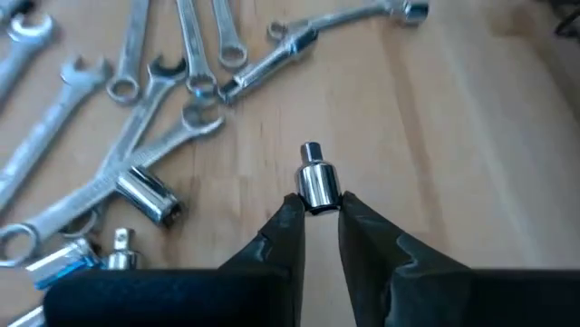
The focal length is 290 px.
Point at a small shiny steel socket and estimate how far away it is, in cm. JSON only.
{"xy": [316, 184], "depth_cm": 10.0}
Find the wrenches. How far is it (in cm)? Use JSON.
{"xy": [154, 82], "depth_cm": 16.1}
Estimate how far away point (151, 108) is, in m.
0.155
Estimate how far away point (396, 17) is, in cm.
20.8
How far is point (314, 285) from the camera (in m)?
0.128
